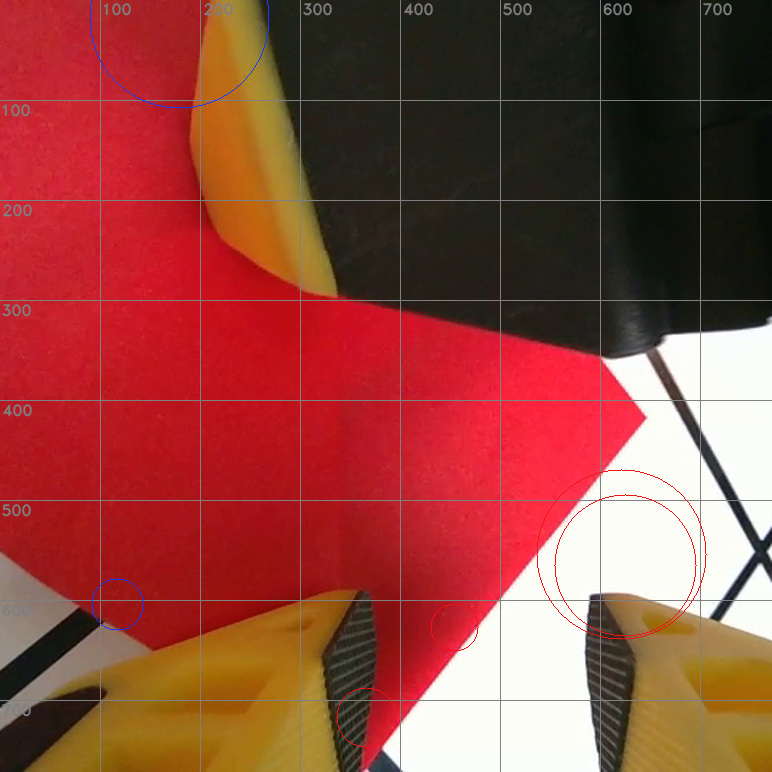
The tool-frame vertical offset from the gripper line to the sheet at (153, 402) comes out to 28 mm up.
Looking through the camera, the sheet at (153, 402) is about 95 mm away.
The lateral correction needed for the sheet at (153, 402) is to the left.
